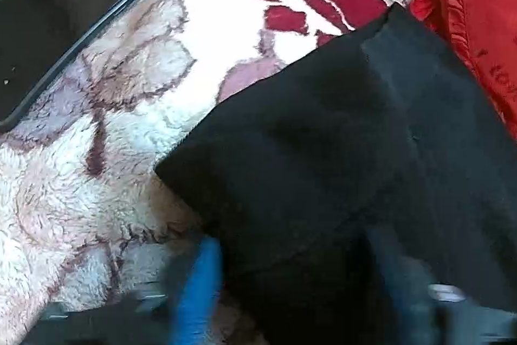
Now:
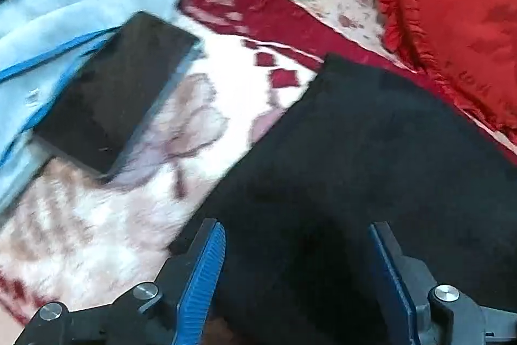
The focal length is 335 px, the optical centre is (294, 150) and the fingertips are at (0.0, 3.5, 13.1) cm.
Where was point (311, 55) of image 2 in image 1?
[327, 0]
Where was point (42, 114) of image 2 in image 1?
out of view
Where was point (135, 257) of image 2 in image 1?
[21, 256]
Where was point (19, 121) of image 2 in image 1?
out of view
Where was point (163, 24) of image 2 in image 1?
out of view
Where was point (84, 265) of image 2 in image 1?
out of view
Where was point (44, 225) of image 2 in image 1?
out of view
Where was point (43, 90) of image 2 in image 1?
out of view
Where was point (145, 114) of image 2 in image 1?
[78, 37]
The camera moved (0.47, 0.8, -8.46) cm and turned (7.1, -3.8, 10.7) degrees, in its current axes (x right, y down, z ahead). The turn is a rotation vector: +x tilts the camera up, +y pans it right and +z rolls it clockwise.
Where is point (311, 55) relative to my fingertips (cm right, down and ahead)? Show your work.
In image 1: (327, 0)
Lens distortion: too large to triangulate
Depth: about 33.6 cm
Right of the camera: about 1.8 cm
Down from the camera: about -9.8 cm
Offset = (right, down, depth) - fingertips = (1.8, -9.8, 33.6) - (0.0, 3.5, 13.1) = (1.8, -13.3, 20.5) cm
Between the fingers? no
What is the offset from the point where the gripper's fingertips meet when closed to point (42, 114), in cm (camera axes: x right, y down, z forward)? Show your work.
In image 1: out of view, so can't triangulate
Depth: about 19.1 cm
Right of the camera: about -18.3 cm
Down from the camera: about -2.6 cm
Offset = (right, down, depth) - fingertips = (-18.3, -2.6, 19.1) - (0.0, 3.5, 13.1) = (-18.3, -6.1, 6.0) cm
Between the fingers? no
